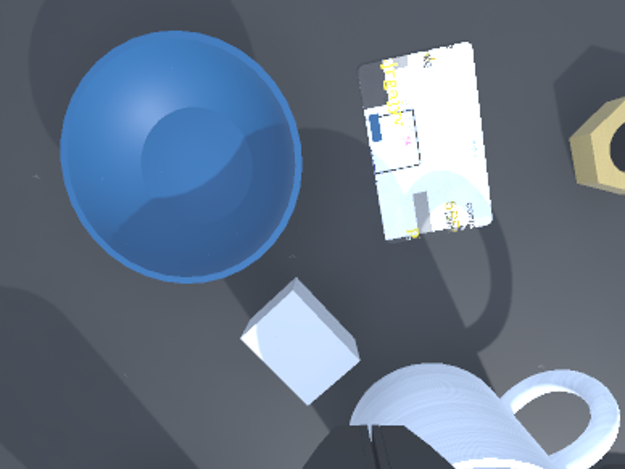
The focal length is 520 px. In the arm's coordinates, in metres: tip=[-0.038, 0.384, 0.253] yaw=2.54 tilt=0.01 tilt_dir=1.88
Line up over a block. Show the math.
Block: at (302, 342)
Going straight down, the gripper lands at: (340, 300)
Gap right in the picture ≈ -0.020 m
Gap up in the picture ≈ -0.012 m
Picture right, in the arm's axes = (cos(yaw), sin(yaw)) = (cos(2.54), sin(2.54)) = (-0.824, 0.566)
Picture up, in the arm's axes = (-sin(yaw), cos(yaw)) = (-0.566, -0.824)
Move = gap right * picture right + gap up * picture up = -0.020 * (-0.824, 0.566) + (-0.012) * (-0.566, -0.824) = (0.023, -0.001) m
Target = tip + move = (-0.038, 0.384) + (0.023, -0.001) = (-0.015, 0.383) m
Distance to move = sqrt(0.023^2 + (-0.001)^2) = 0.023 m
Already lined up (within 0.02 m)? 0.023 >= 0.02, so no
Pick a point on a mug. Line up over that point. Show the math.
Mug: at (498, 440)
Going straight down, the gripper lands at: (340, 300)
Gap right in the picture ≈ 0.055 m
Gap up in the picture ≈ -0.036 m
Picture right, in the arm's axes = (cos(yaw), sin(yaw)) = (cos(2.54), sin(2.54)) = (-0.824, 0.566)
Picture up, in the arm's axes = (-sin(yaw), cos(yaw)) = (-0.566, -0.824)
Move = gap right * picture right + gap up * picture up = 0.055 * (-0.824, 0.566) + (-0.036) * (-0.566, -0.824) = (-0.025, 0.061) m
Target = tip + move = (-0.038, 0.384) + (-0.025, 0.061) = (-0.063, 0.445) m
Distance to move = sqrt((-0.025)^2 + 0.061^2) = 0.066 m
Already lined up (within 0.02 m)? 0.066 >= 0.02, so no
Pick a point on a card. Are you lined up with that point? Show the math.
Card: at (426, 142)
Going straight down, the gripper lands at: (340, 300)
Gap right in the picture ≈ 0.042 m
Gap up in the picture ≈ 0.078 m
Picture right, in the arm's axes = (cos(yaw), sin(yaw)) = (cos(2.54), sin(2.54)) = (-0.824, 0.566)
Picture up, in the arm's axes = (-sin(yaw), cos(yaw)) = (-0.566, -0.824)
Move = gap right * picture right + gap up * picture up = 0.042 * (-0.824, 0.566) + 0.078 * (-0.566, -0.824) = (-0.079, -0.040) m
Target = tip + move = (-0.038, 0.384) + (-0.079, -0.040) = (-0.117, 0.344) m
Distance to move = sqrt((-0.079)^2 + (-0.040)^2) = 0.089 m
Lined up (within 0.02 m)? 0.089 >= 0.02, so no
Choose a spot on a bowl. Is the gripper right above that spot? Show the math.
Bowl: at (181, 157)
Going straight down, the gripper lands at: (340, 300)
Gap right in the picture ≈ -0.078 m
Gap up in the picture ≈ 0.074 m
Picture right, in the arm's axes = (cos(yaw), sin(yaw)) = (cos(2.54), sin(2.54)) = (-0.824, 0.566)
Picture up, in the arm's axes = (-sin(yaw), cos(yaw)) = (-0.566, -0.824)
Move = gap right * picture right + gap up * picture up = -0.078 * (-0.824, 0.566) + 0.074 * (-0.566, -0.824) = (0.022, -0.105) m
Target = tip + move = (-0.038, 0.384) + (0.022, -0.105) = (-0.016, 0.279) m
Distance to move = sqrt(0.022^2 + (-0.105)^2) = 0.107 m
Lined up (within 0.02 m)? 0.107 >= 0.02, so no
